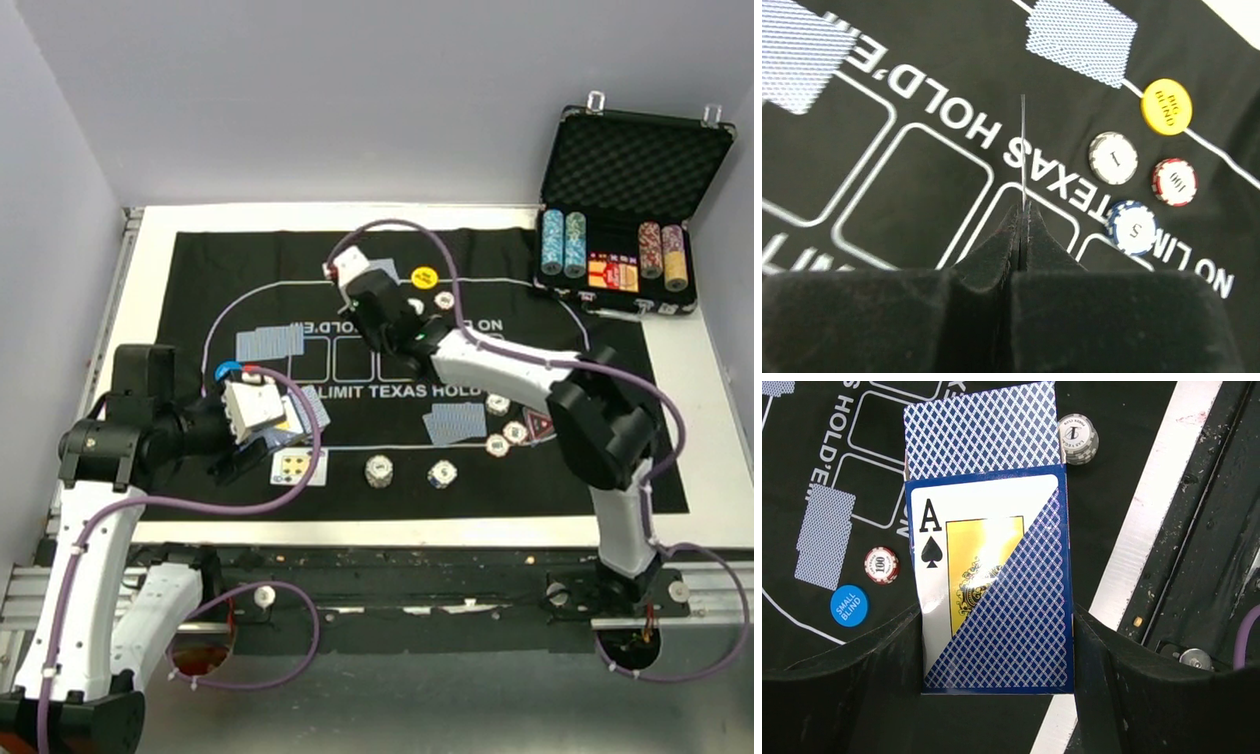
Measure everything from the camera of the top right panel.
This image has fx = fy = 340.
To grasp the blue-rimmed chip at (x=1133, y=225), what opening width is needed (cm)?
5 cm
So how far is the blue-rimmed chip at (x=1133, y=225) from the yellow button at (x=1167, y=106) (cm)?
11 cm
